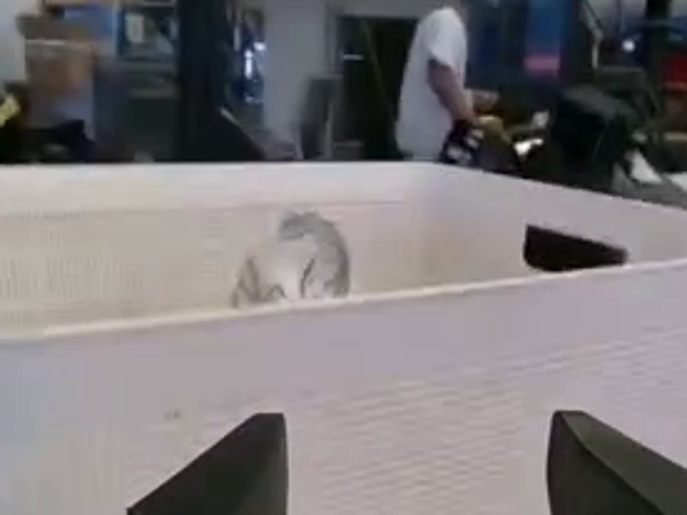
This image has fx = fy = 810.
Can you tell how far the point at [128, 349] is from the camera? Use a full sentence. In this image, the depth of the point at [128, 349] is roughly 7.6 inches.
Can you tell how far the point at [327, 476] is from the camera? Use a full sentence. In this image, the depth of the point at [327, 476] is roughly 9.3 inches.
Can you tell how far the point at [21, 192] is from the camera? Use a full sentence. In this image, the depth of the point at [21, 192] is roughly 17.9 inches.
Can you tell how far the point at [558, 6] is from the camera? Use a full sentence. In this image, the depth of the point at [558, 6] is roughly 45.0 inches.
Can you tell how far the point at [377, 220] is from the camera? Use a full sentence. In this image, the depth of the point at [377, 220] is roughly 23.1 inches.
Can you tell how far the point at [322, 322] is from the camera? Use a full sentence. In this image, the depth of the point at [322, 322] is roughly 8.6 inches.
